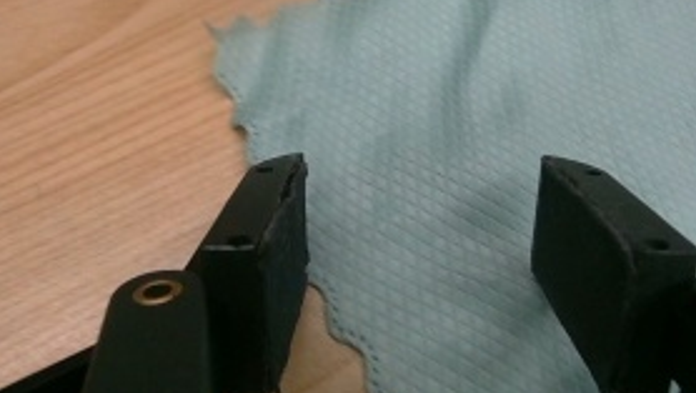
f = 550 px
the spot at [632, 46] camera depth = 14.0 cm
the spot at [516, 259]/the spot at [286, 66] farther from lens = the spot at [286, 66]
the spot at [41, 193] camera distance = 11.8 cm
